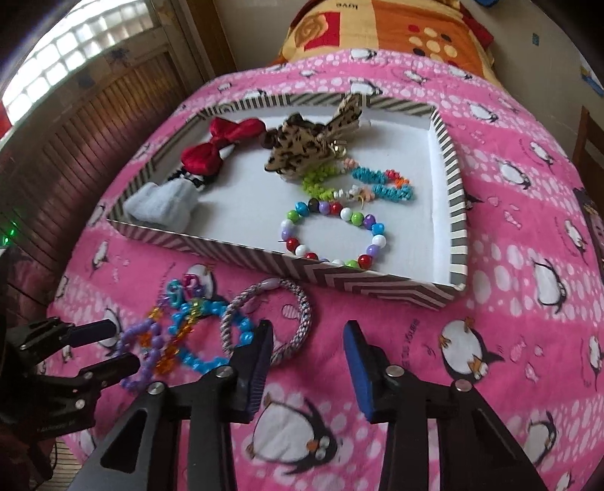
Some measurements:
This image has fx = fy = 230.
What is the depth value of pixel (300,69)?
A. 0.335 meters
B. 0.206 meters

A. 0.335 meters

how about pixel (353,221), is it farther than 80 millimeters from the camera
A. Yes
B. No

A. Yes

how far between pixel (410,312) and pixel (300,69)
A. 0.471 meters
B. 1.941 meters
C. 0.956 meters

A. 0.471 meters

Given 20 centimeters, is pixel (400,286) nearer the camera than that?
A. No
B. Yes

B. Yes

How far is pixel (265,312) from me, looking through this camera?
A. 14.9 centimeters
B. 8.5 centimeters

A. 14.9 centimeters

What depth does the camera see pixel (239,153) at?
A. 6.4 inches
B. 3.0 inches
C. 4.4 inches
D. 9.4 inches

D. 9.4 inches

